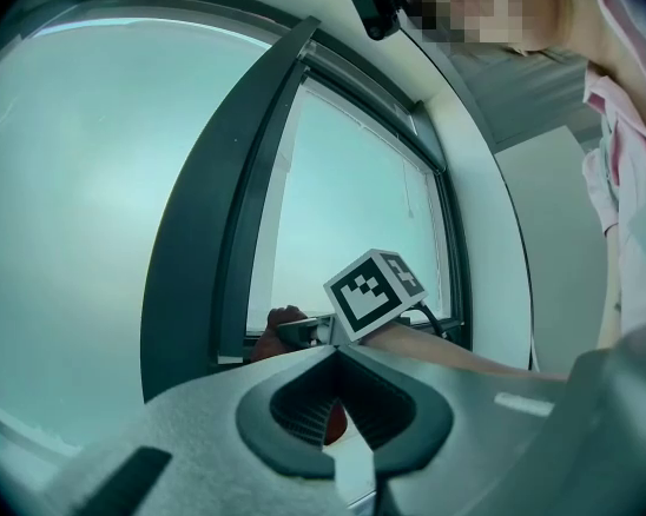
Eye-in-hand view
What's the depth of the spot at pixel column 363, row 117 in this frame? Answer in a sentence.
In camera coordinates, the spot at pixel column 363, row 117 has a depth of 55.6 centimetres.
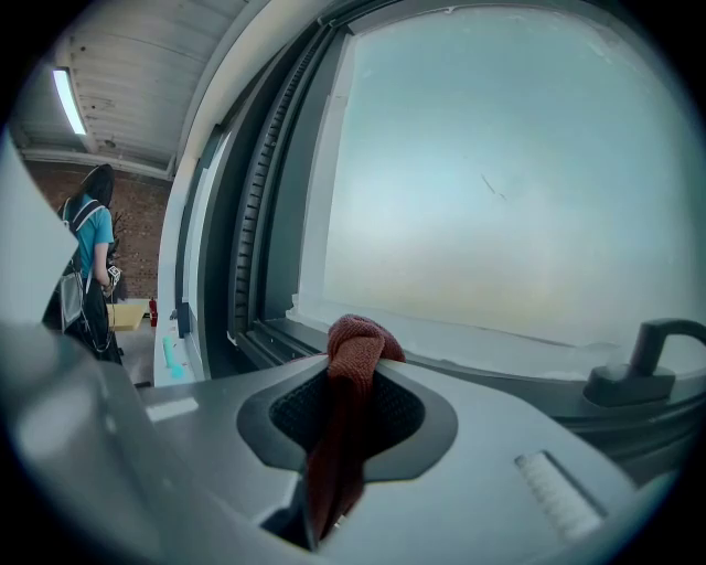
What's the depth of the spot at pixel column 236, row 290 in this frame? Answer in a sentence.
In camera coordinates, the spot at pixel column 236, row 290 has a depth of 17.4 centimetres.
